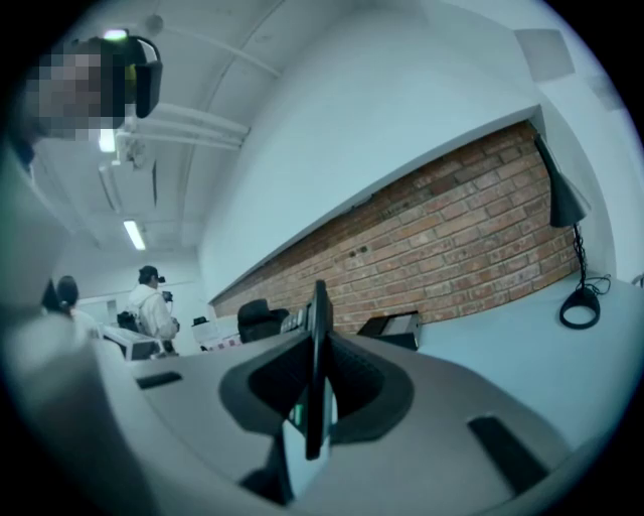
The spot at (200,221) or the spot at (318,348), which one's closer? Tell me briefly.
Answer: Pretty sure it's the spot at (318,348).
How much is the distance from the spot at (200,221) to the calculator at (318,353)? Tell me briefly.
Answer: Looks like 368.1 cm.
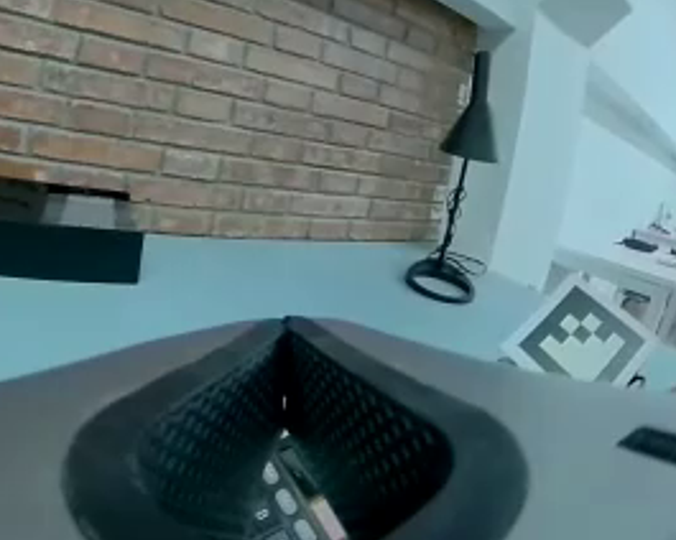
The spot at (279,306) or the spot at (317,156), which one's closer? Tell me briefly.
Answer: Pretty sure it's the spot at (279,306).
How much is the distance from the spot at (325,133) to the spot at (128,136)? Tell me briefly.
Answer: Looks like 42.2 cm.
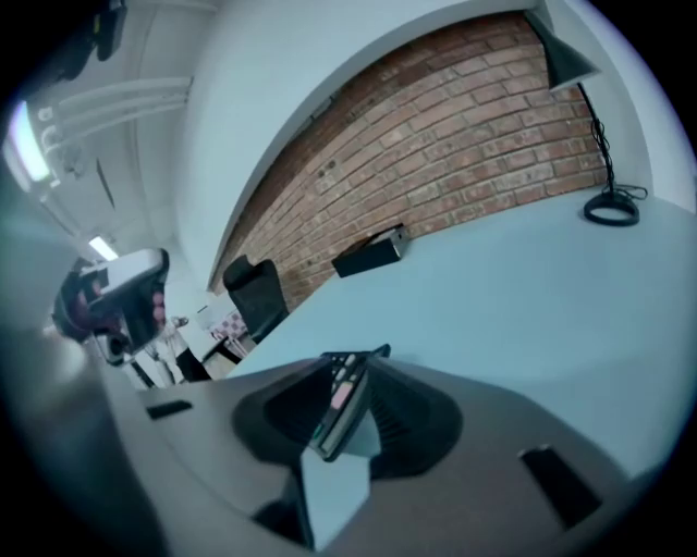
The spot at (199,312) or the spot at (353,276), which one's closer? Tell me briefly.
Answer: Pretty sure it's the spot at (353,276).
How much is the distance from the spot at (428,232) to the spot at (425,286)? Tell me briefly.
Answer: Looks like 36.4 cm.
